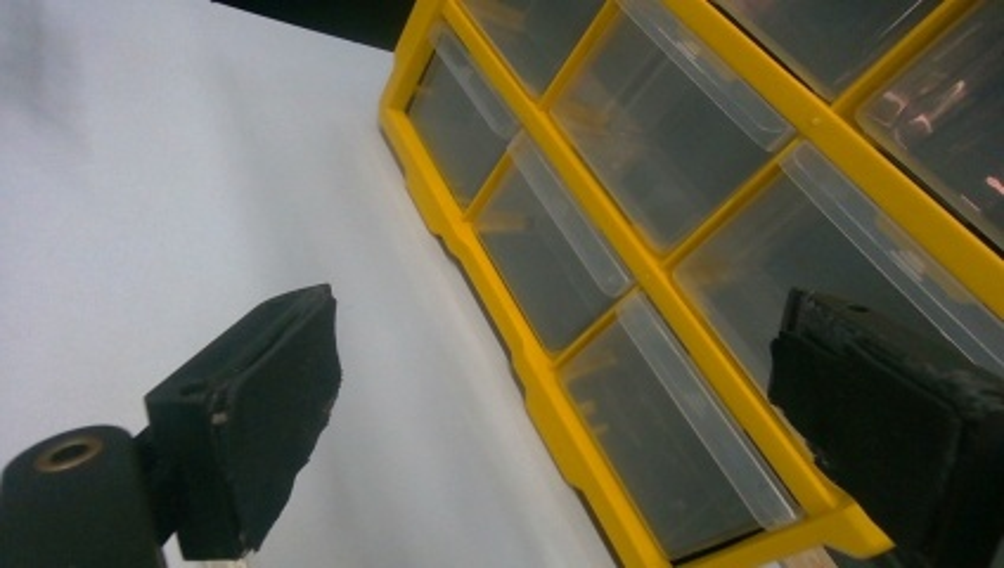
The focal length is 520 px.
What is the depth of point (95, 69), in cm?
30.1
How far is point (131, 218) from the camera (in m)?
0.25
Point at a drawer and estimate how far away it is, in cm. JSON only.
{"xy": [673, 131], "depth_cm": 24.3}
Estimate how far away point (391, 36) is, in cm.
54.1
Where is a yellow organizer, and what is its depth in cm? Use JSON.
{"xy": [647, 185], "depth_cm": 25.6}
